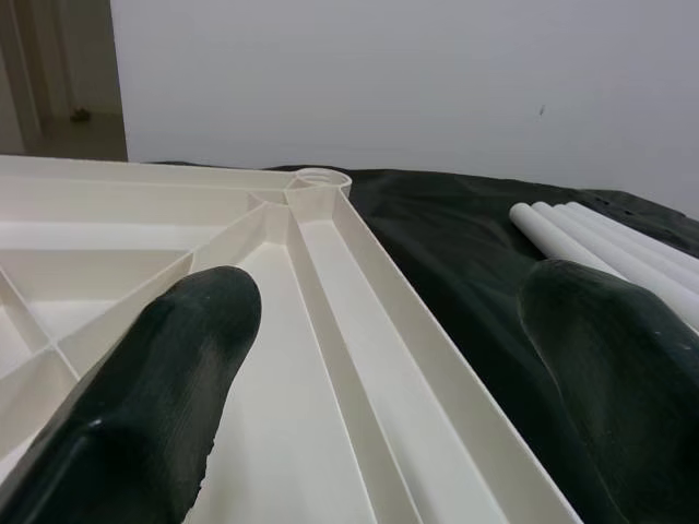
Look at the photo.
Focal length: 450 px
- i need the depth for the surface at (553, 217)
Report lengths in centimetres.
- 48.6 cm.
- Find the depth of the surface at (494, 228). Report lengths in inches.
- Its depth is about 18.3 in.
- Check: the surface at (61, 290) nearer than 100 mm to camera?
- no
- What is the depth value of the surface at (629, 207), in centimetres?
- I'd estimate 64.3 cm.
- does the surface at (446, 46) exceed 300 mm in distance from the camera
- yes
